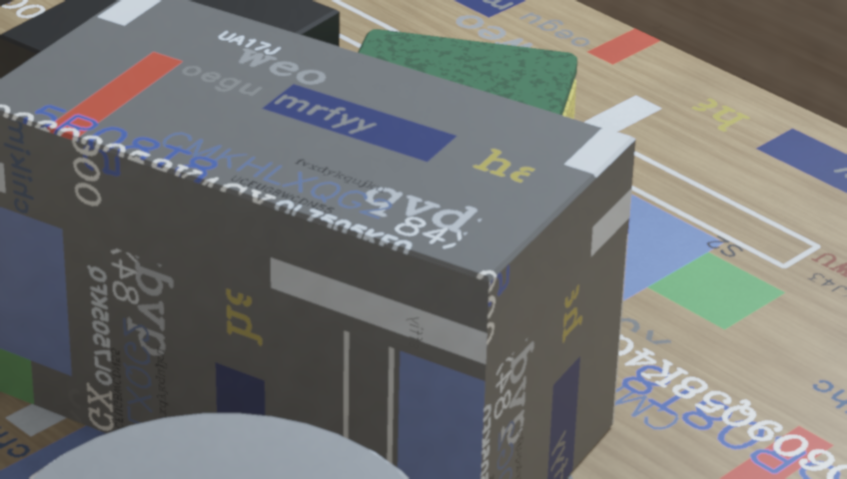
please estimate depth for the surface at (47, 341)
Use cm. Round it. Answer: 58 cm.
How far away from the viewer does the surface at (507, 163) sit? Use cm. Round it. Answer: 54 cm.
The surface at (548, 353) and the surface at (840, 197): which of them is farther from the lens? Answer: The surface at (840, 197).
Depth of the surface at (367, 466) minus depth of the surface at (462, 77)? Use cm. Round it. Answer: -27 cm.
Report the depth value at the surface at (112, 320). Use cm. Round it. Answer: 57 cm.
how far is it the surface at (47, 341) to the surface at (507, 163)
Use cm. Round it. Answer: 12 cm.
